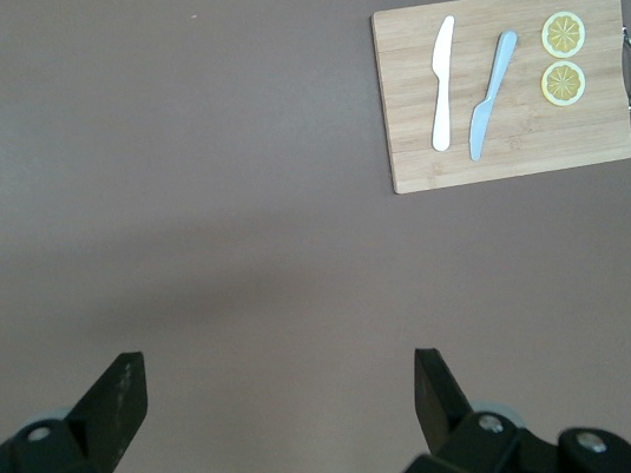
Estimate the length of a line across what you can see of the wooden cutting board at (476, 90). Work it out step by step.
True size ≈ 32.7 cm
Opposite edges: (383, 103), (622, 70)
Apparent size = √((622 - 383)² + (103 - 70)²) = 241 px
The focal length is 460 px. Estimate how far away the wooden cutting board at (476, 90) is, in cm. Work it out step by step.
Depth = focal length · true size / apparent size = 460 · 32.7 / 241 = 62.4 cm
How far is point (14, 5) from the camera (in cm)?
57.7
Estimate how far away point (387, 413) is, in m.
0.643
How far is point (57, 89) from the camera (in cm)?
58.8
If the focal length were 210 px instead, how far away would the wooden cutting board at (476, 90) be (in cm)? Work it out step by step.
Depth = focal length · true size / apparent size = 210 · 32.7 / 241 = 28.5 cm
